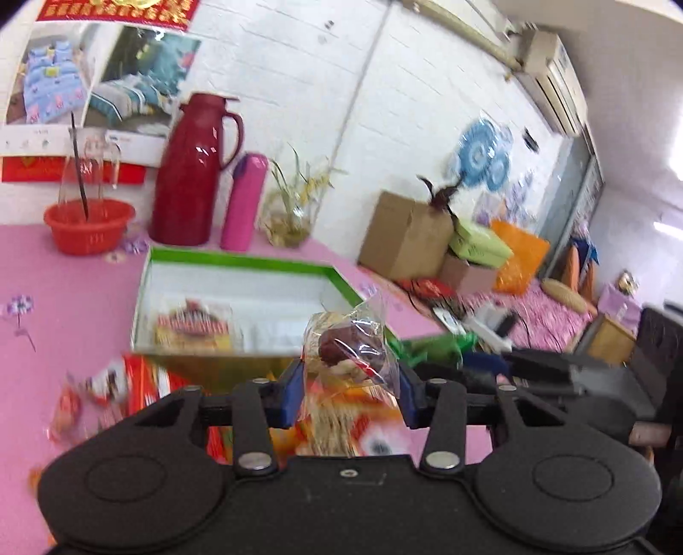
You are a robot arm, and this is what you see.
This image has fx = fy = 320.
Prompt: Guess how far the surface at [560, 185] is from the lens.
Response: 1.922 m

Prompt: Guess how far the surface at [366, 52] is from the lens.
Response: 0.675 m

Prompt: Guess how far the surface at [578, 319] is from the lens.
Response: 1.513 m

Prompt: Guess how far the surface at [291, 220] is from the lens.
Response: 0.703 m

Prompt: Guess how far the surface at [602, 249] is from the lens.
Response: 2.762 m

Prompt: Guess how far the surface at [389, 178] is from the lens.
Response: 0.961 m

